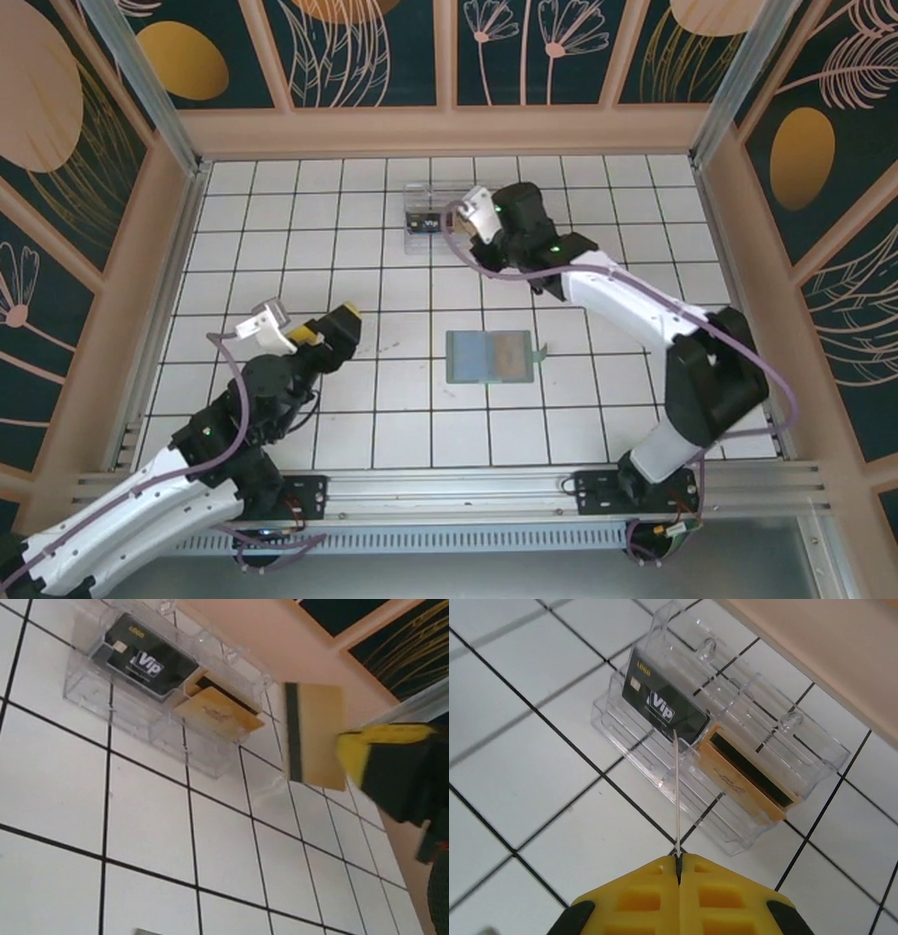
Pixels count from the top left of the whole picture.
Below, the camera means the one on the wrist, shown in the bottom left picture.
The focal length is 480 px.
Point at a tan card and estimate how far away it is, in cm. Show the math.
Position in the image: (315, 733)
Endpoints: (313, 683), (314, 786)
Apparent span = √((314 − 313)² + (786 − 683)²) = 103 px
Real span ≈ 8.0 cm
Distance from the camera = focal length × real span / apparent span = 480 × 8.0 / 103 = 37.3 cm
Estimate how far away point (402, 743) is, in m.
0.308
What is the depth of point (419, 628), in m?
0.802
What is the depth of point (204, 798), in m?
0.485
